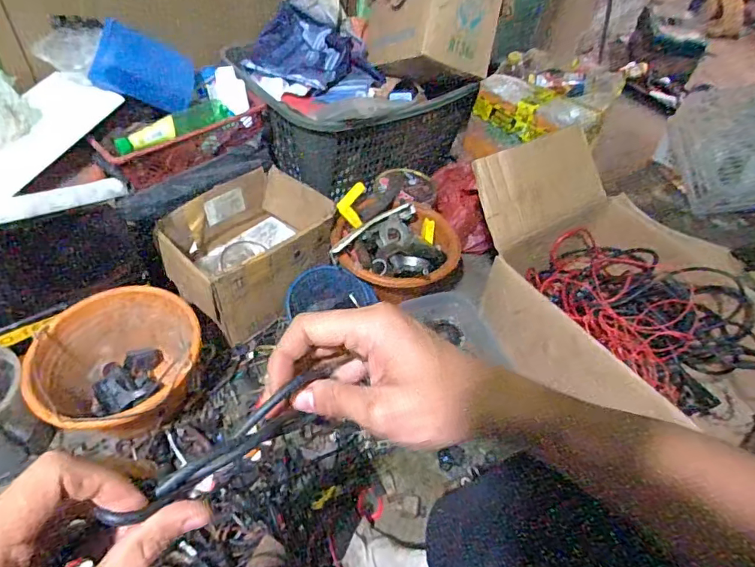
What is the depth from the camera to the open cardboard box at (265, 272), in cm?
96.1
